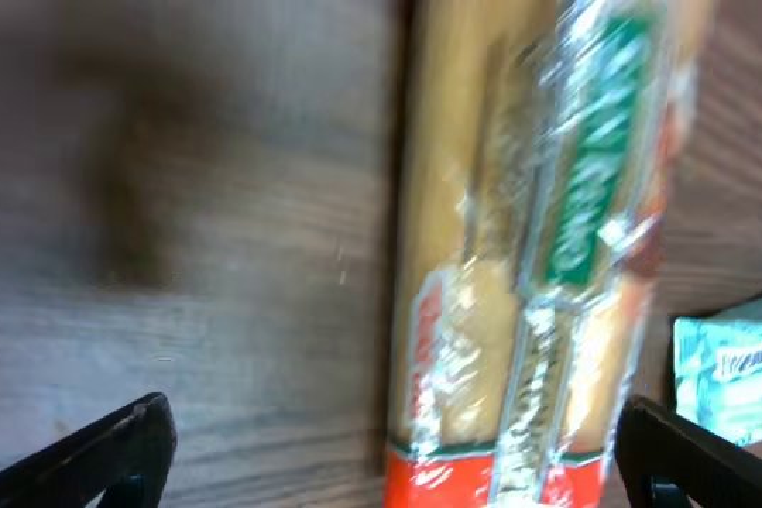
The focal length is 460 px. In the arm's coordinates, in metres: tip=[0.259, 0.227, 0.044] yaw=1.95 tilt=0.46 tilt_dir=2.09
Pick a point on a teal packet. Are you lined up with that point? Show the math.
Teal packet: pixel (761, 354)
Spot straight below the gripper: (318, 312)
Offset right in the picture ≈ 0.201 m
Offset up in the picture ≈ -0.054 m
Picture right, in the arm's axes = (cos(yaw), sin(yaw)) = (cos(1.95), sin(1.95)) = (-0.370, 0.929)
Picture up, in the arm's axes = (-sin(yaw), cos(yaw)) = (-0.929, -0.370)
Move = offset right · picture right + offset up · picture up = 0.201 · (-0.370, 0.929) + (-0.054) · (-0.929, -0.370) = (-0.024, 0.207) m
New position = tip + move = (0.259, 0.227) + (-0.024, 0.207) = (0.235, 0.434) m
Distance to move = √((-0.024)² + 0.207²) = 0.208 m
Lined up (within 0.02 m)? 0.208 ≥ 0.02, so no
